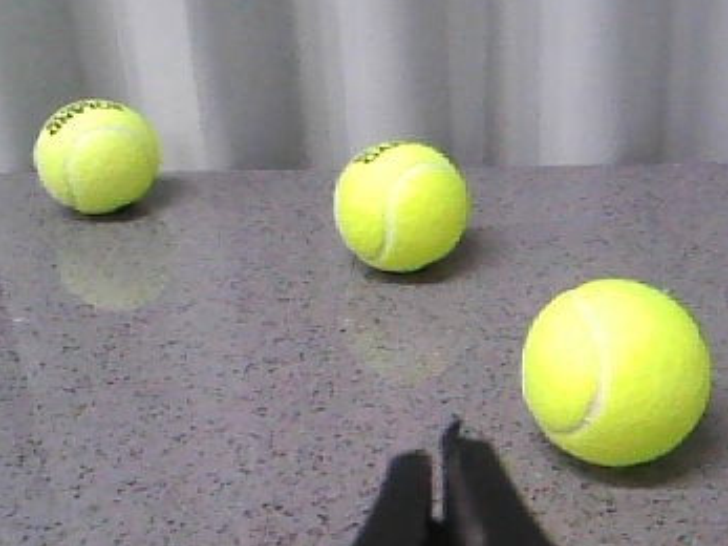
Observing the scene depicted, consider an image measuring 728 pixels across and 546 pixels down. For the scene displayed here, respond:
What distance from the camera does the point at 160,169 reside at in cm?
70.7

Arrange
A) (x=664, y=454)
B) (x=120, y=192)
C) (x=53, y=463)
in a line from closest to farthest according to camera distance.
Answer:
1. (x=664, y=454)
2. (x=53, y=463)
3. (x=120, y=192)

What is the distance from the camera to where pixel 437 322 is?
1.599 ft

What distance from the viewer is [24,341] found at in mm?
499

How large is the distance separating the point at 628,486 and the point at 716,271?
0.187 meters

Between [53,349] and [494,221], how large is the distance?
25.1 centimetres

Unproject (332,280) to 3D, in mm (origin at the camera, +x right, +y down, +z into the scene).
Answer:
(-16, 4, 537)

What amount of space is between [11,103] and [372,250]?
309mm

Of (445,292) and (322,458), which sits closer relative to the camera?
(322,458)

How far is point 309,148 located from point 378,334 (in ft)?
0.861

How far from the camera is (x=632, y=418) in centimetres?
34.8

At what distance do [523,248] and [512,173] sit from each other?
0.120 metres

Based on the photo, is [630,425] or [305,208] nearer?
[630,425]

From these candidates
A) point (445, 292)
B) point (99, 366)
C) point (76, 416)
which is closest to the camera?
point (76, 416)

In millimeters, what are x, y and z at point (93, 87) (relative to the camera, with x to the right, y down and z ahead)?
(-181, -125, 703)

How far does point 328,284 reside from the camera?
0.532 meters

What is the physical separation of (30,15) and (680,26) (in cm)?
41.7

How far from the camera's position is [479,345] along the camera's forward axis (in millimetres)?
466

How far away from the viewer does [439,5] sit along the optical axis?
2.146 ft

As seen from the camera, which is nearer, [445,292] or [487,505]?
[487,505]

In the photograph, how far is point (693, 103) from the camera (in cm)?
67.0

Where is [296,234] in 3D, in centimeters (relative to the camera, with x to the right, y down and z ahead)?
(-3.8, -2.2, 59.6)

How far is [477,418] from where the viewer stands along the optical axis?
413mm
